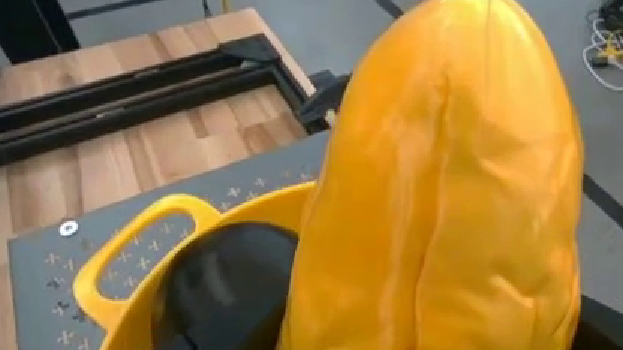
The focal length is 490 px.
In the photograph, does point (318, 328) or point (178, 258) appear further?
point (178, 258)

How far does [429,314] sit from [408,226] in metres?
0.013

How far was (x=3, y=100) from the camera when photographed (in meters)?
0.618

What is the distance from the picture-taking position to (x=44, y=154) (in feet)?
1.810

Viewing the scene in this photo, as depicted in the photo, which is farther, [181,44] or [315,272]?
[181,44]

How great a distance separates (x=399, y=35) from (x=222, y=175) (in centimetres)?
22.8

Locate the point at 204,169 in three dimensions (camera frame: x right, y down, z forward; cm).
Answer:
(-10.8, -0.4, 51.8)

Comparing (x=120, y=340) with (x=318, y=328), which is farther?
(x=120, y=340)

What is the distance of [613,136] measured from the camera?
5.604 feet

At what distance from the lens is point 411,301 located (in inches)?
2.60

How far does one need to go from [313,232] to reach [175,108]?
0.539 m

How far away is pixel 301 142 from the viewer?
30.8cm

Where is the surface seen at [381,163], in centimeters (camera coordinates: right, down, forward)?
(1.0, -0.2, 6.9)

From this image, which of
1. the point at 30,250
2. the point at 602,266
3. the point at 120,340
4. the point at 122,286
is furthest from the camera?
the point at 602,266

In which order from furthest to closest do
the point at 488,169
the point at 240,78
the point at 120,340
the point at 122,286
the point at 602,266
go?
the point at 602,266 → the point at 240,78 → the point at 122,286 → the point at 120,340 → the point at 488,169

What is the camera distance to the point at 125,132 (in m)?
0.568

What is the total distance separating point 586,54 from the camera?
6.844 feet

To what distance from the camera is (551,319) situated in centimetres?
6.6

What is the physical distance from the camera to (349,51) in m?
2.226

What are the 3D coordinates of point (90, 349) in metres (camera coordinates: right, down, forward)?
(-0.098, 0.079, 0.225)

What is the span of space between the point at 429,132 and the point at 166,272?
0.383 ft

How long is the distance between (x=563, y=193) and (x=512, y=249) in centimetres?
1.3

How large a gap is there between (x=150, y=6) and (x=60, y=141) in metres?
2.256
